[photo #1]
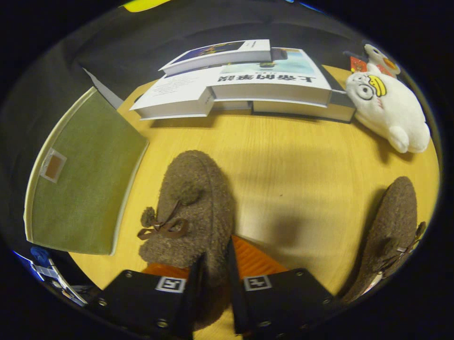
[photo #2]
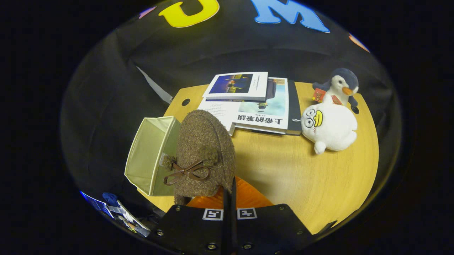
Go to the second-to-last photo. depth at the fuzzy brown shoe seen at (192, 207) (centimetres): 12.6
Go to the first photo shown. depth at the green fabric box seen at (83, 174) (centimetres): 14.3
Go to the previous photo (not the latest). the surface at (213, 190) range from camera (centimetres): 13.6
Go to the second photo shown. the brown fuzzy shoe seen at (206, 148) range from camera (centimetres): 11.5
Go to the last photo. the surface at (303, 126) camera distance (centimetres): 29.6
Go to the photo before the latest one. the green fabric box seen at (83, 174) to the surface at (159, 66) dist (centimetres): 60.3
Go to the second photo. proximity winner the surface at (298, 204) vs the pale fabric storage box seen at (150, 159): surface at (298, 204)
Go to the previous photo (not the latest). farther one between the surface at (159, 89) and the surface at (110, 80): surface at (110, 80)
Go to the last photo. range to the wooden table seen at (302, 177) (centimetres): 26.2
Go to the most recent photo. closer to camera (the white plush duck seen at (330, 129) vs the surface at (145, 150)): white plush duck seen at (330, 129)
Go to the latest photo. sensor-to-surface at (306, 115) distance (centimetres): 28.6
